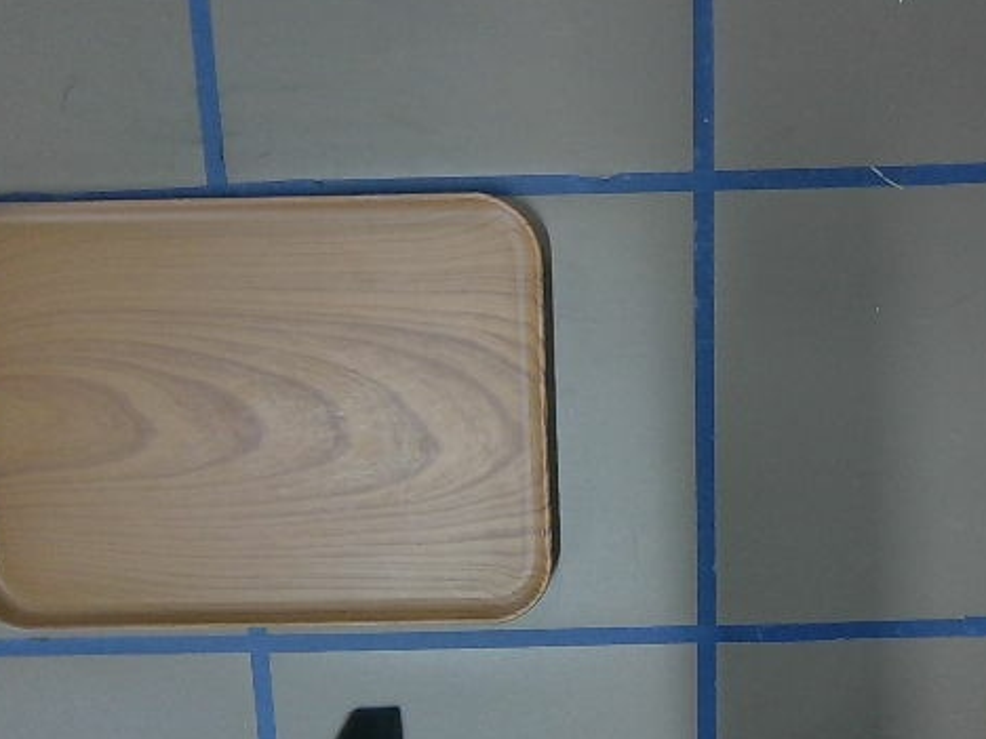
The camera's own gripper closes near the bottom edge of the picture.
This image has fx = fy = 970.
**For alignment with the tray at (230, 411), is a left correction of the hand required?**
Yes

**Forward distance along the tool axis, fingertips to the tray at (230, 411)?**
34.7cm

